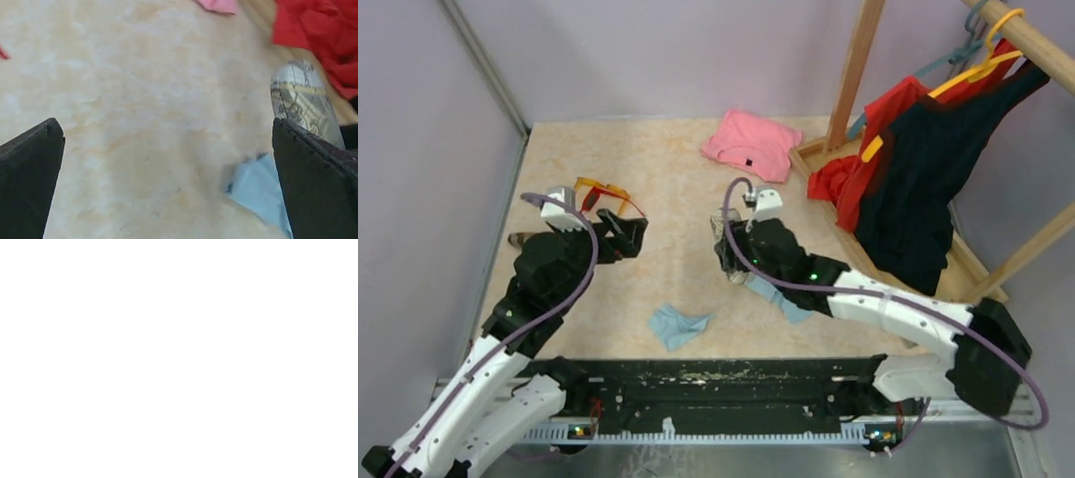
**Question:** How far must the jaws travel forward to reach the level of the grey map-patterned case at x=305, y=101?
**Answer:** 0.089 m

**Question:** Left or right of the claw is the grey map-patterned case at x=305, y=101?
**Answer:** Right

